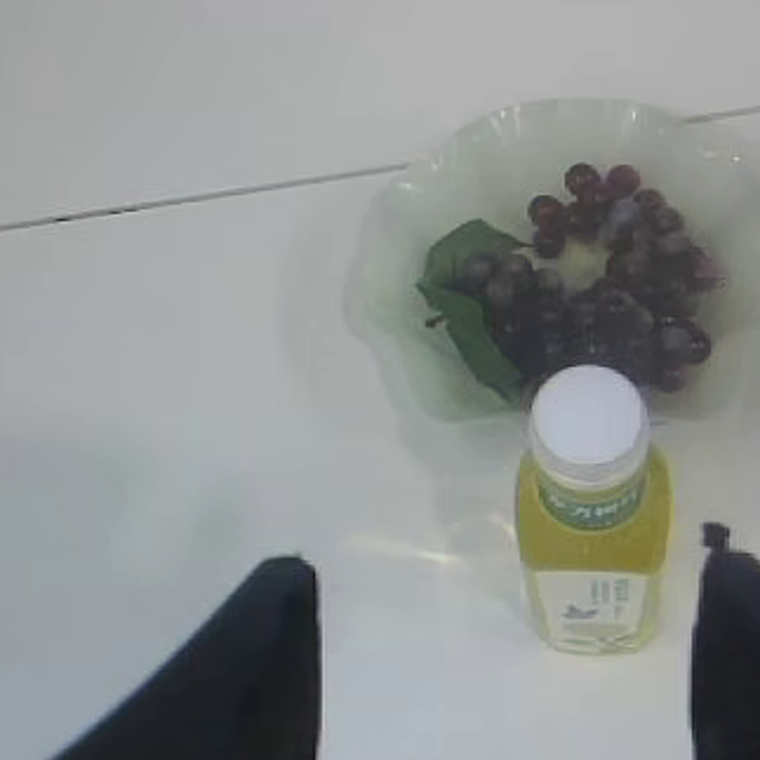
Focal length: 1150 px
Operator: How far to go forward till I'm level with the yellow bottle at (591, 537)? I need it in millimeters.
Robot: 276mm
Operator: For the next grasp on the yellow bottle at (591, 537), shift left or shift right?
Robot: right
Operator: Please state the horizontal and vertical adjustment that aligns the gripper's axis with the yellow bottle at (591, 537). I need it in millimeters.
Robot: right by 36mm, down by 153mm
